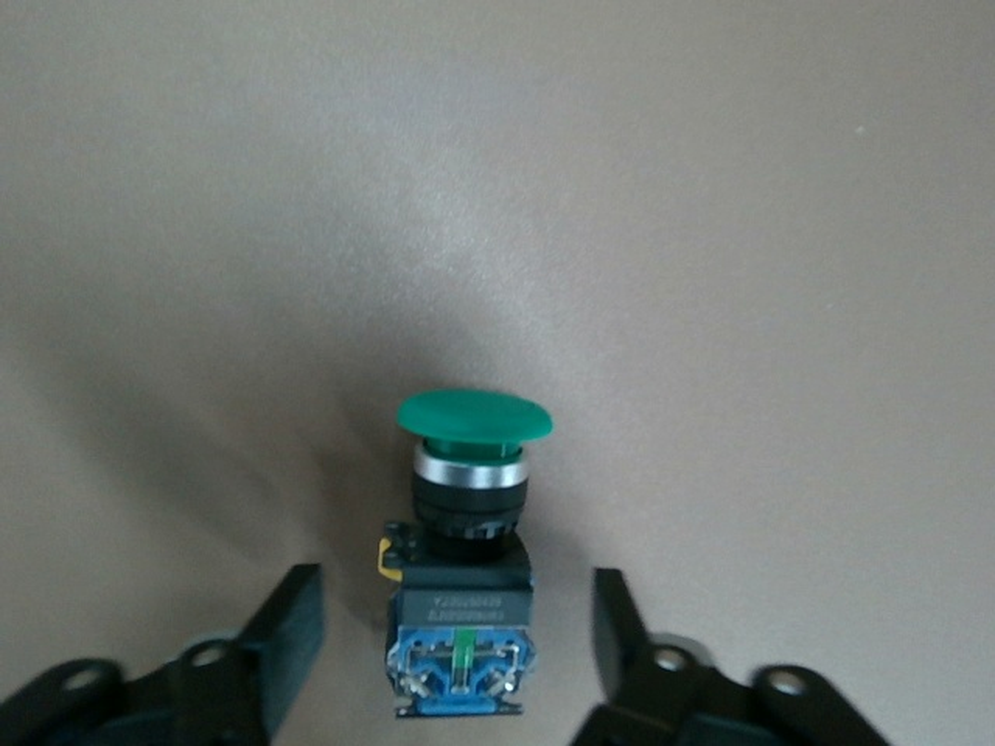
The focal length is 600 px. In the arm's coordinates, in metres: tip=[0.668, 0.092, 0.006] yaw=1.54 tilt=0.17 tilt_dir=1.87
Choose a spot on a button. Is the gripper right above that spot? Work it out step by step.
Button: at (464, 546)
Going straight down, the gripper lands at: (461, 594)
Error right in the picture ≈ -0.001 m
Error up in the picture ≈ 0.020 m
Picture right, in the arm's axes = (cos(yaw), sin(yaw)) = (cos(1.54), sin(1.54)) = (0.031, 1.000)
Picture up, in the arm's axes = (-sin(yaw), cos(yaw)) = (-1.000, 0.031)
Move = error right × picture right + error up × picture up = -0.001 × (0.031, 1.000) + 0.020 × (-1.000, 0.031) = (-0.020, 0.000) m
Target = tip + move = (0.668, 0.092) + (-0.020, 0.000) = (0.648, 0.092) m
Distance to move = √((-0.020)² + 0.000²) = 0.02000 m
Lined up (within 0.02 m)? 0.02000 ≥ 0.02, so no
